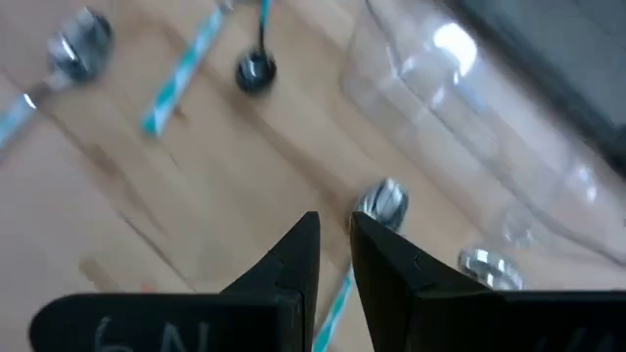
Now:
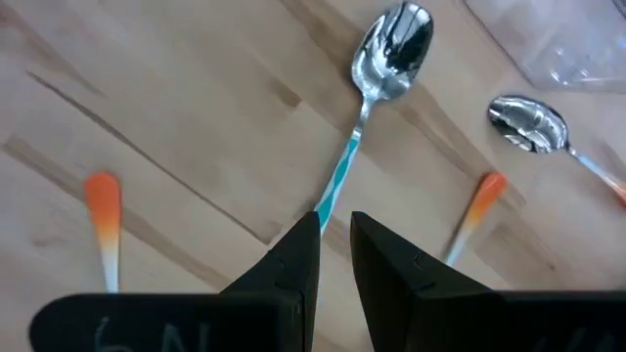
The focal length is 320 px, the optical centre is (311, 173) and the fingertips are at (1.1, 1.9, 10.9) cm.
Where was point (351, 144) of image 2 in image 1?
[348, 282]
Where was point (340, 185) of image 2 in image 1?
[338, 316]
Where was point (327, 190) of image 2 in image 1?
[326, 320]
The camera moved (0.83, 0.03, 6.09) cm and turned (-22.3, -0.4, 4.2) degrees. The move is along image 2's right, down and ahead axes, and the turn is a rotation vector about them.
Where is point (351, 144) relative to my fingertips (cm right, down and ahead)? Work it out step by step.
Match in image 1: (348, 282)
Lens distortion: small
Corrected for the turn = (348, 282) rotated by (22.3, 0.4, -4.2) degrees = (351, 151)
Shift in y = 151 − 144 = 7 px, too small to triangulate
Estimated depth ≈ 19.7 cm
Right of the camera = (x − centre x) × depth ÷ focal length = (351 − 311) × 19.7 ÷ 320 = 2.5 cm
Down from the camera = (y − centre y) × depth ÷ focal length = (144 − 173) × 19.7 ÷ 320 = -1.8 cm
From the fingertips = (right, down, depth) − fingertips = (2.5, -1.8, 19.7) − (1.1, 1.9, 10.9) = (1.4, -3.7, 8.8) cm
Would the fingertips close on that exact spot? no
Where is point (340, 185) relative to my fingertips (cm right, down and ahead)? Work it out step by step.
Match in image 1: (338, 316)
Lens distortion: small
Corrected for the turn = (338, 316) rotated by (22.3, 0.4, -4.2) degrees = (343, 181)
Shift in y = 181 − 185 = -4 px, too small to triangulate
Estimated depth ≈ 20.1 cm
Right of the camera = (x − centre x) × depth ÷ focal length = (340 − 311) × 20.1 ÷ 320 = 1.8 cm
Down from the camera = (y − centre y) × depth ÷ focal length = (185 − 173) × 20.1 ÷ 320 = 0.8 cm
From the fingertips = (right, down, depth) − fingertips = (1.8, 0.8, 20.1) − (1.1, 1.9, 10.9) = (0.7, -1.1, 9.2) cm
Would the fingertips close on that exact spot? no
